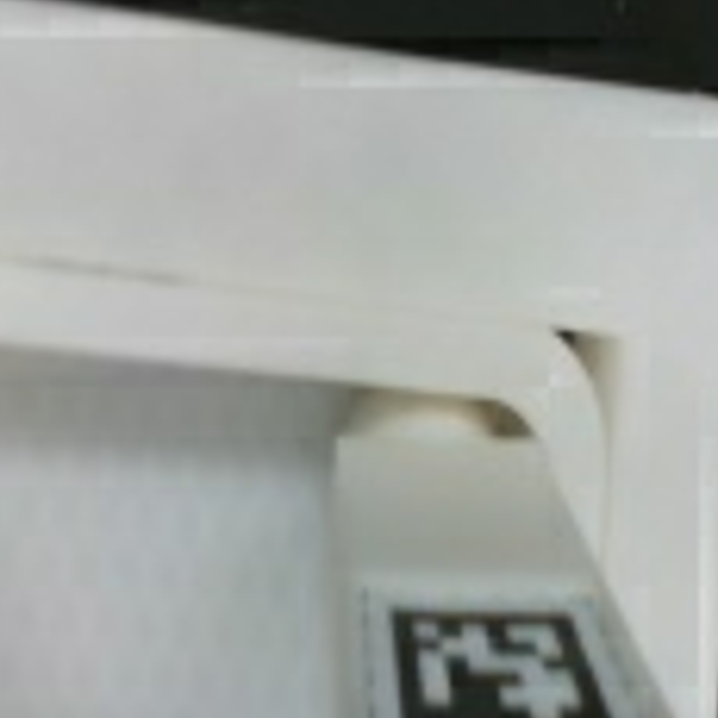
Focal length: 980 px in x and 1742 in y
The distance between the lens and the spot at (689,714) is 154mm.
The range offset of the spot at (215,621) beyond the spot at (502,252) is 33mm.
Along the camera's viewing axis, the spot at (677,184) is 145mm out.
